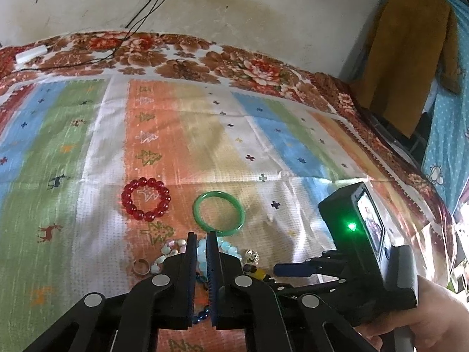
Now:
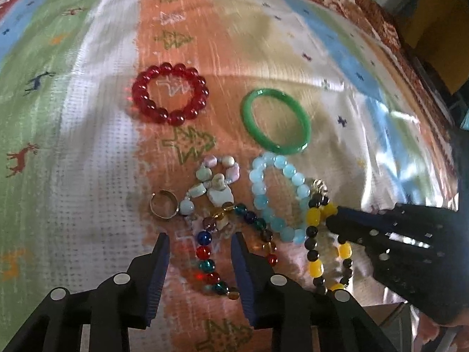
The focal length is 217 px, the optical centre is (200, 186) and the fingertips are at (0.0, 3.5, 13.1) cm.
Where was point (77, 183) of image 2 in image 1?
[89, 252]
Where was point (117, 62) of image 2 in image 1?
[111, 175]
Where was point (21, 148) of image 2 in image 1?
[48, 225]
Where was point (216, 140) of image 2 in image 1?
[175, 230]
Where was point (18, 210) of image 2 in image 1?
[46, 264]
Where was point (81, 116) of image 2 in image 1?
[90, 211]
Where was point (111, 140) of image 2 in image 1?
[109, 228]
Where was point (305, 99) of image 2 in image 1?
[243, 194]
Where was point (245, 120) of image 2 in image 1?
[195, 216]
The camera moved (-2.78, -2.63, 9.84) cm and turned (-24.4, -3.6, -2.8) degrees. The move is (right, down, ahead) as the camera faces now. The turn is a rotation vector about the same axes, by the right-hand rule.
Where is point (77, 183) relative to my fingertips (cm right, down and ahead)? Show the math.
Match in image 1: (89, 252)
Lens distortion: too large to triangulate
Depth ~ 13.3 cm
Right of the camera ~ -8.5 cm
Down from the camera ~ -0.2 cm
Offset = (right, down, depth) - fingertips = (-8.5, -0.2, 13.3) - (0.0, 3.5, 13.1) = (-8.5, -3.7, 0.2) cm
If I closed now, would that point be between the fingertips? no
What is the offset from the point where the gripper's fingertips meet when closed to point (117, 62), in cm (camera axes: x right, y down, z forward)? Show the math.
Match in image 1: (111, 175)
Lens distortion: too large to triangulate
Depth ~ 17.7 cm
Right of the camera ~ -8.2 cm
Down from the camera ~ -12.3 cm
Offset = (right, down, depth) - fingertips = (-8.2, -12.3, 17.7) - (0.0, 3.5, 13.1) = (-8.2, -15.8, 4.6) cm
If I closed now, would that point be between the fingertips? no
